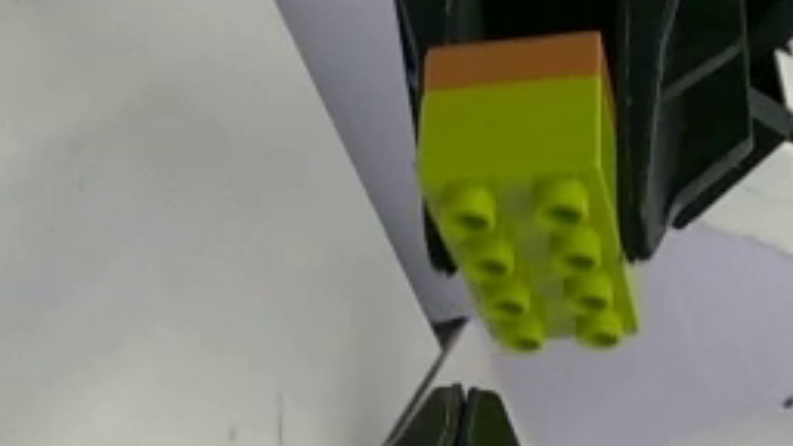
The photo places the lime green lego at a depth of 204 mm.
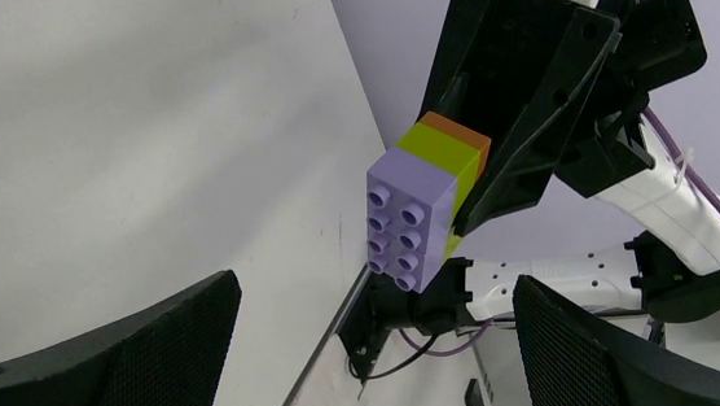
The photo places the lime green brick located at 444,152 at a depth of 210 mm.
